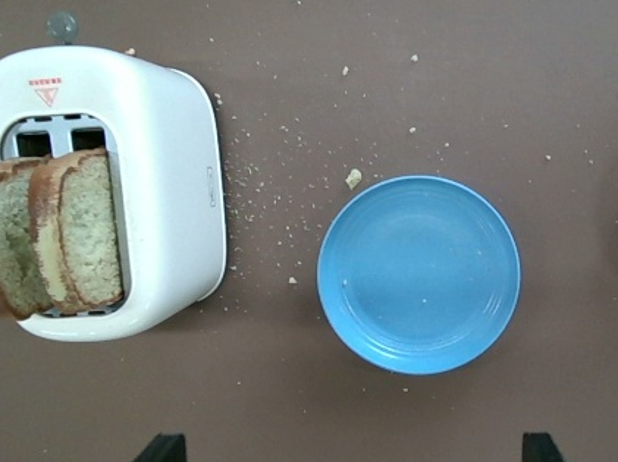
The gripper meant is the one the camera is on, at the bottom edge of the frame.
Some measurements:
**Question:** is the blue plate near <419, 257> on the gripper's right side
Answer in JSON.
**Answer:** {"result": true}

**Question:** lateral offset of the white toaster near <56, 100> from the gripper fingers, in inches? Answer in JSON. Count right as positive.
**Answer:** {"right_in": -9.1}

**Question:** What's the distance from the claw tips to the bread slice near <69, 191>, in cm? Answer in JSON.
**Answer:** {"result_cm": 29.3}

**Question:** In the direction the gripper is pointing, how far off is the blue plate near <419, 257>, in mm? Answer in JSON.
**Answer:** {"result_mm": 407}

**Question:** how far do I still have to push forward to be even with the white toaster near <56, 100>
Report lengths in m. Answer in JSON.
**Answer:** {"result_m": 0.254}

